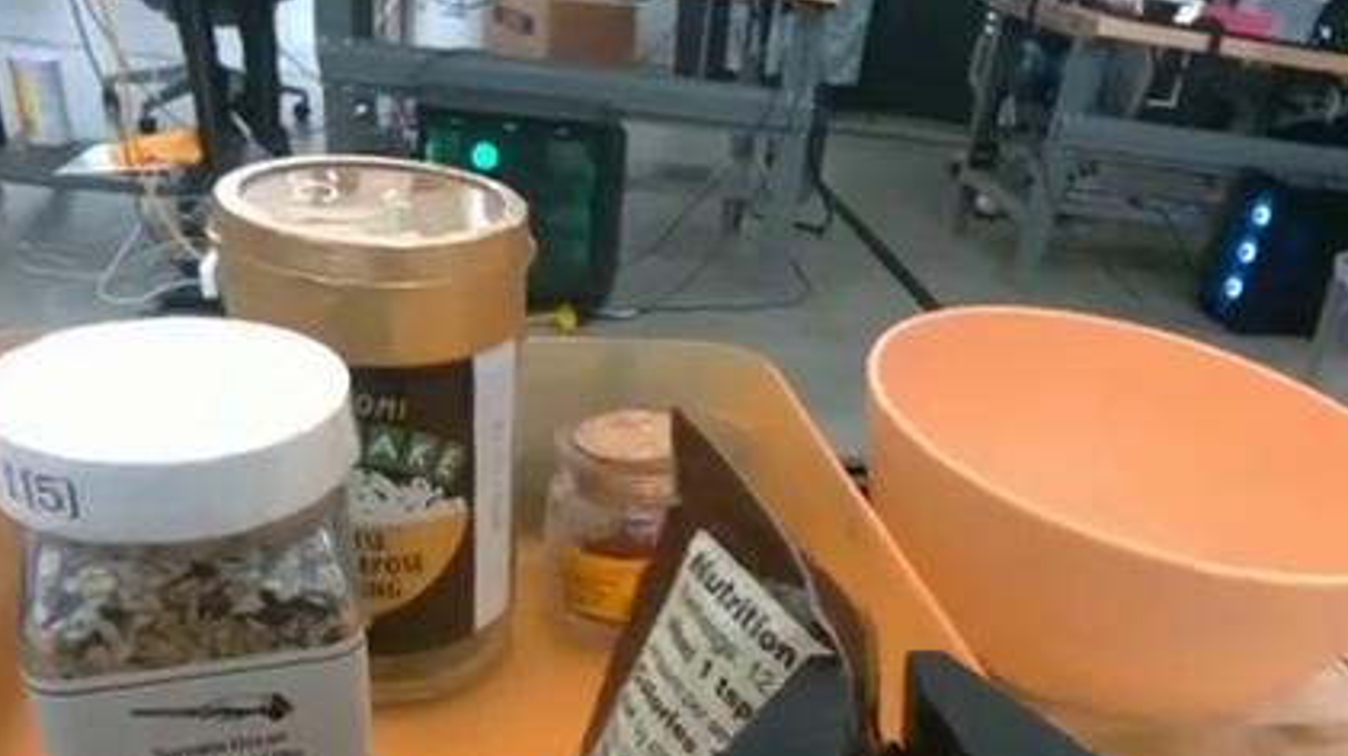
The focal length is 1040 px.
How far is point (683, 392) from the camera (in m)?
0.29
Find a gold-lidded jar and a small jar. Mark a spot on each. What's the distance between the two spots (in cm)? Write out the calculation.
Gold-lidded jar: pixel (376, 248), depth ≈ 19.1 cm
Small jar: pixel (616, 482), depth ≈ 25.4 cm
Gap in the image plane ≈ 5.3 cm
Depth gap = 25.4 - 19.1 = 6.3 cm
Total distance = √(gap in the image plane² + depth gap²) = √(5.3² + 6.3²) = 8.2 cm
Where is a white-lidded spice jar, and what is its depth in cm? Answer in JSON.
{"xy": [161, 427], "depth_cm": 13.1}
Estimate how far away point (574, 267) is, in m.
2.69
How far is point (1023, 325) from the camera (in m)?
0.32
